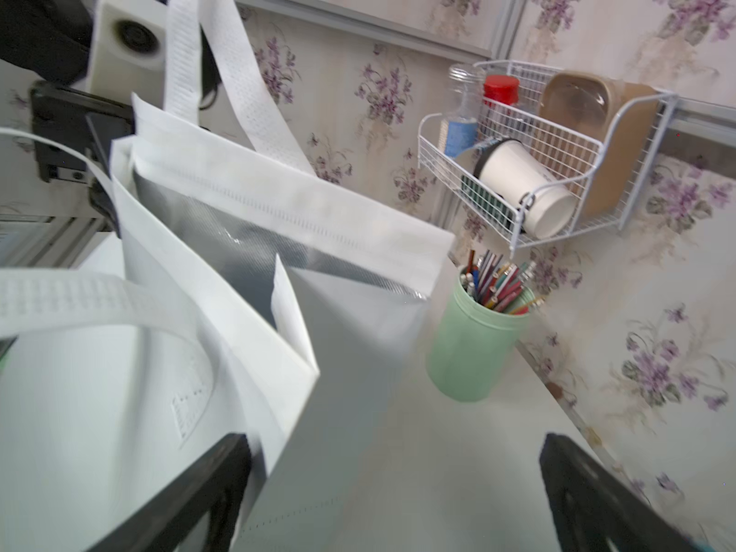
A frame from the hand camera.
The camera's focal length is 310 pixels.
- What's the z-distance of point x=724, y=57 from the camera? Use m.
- 0.31 m.
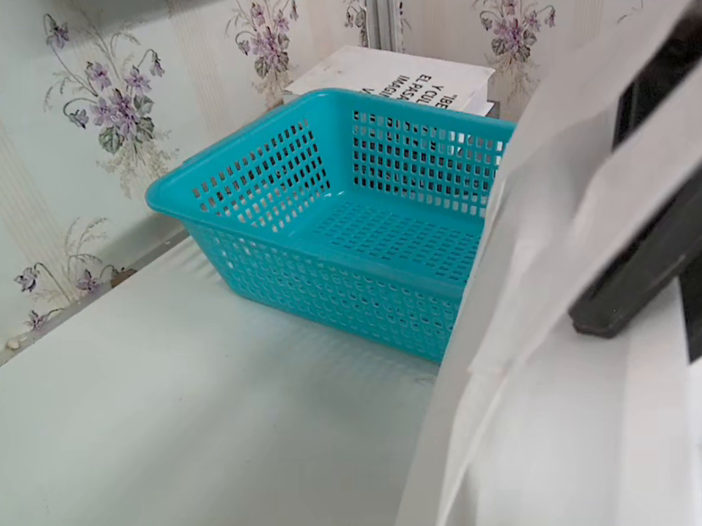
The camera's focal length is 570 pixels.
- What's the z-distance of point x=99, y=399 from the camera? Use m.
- 0.49 m.
